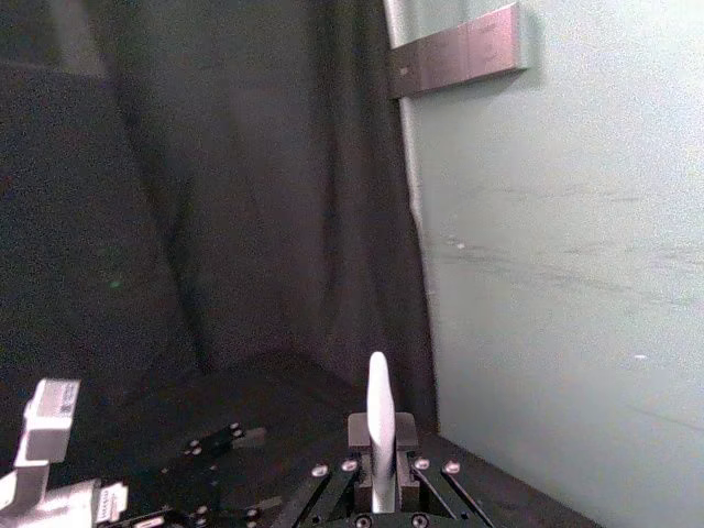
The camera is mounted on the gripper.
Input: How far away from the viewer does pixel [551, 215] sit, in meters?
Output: About 0.696 m
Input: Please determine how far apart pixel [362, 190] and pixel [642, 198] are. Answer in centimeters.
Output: About 48.2 cm
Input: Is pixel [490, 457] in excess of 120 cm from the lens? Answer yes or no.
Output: No
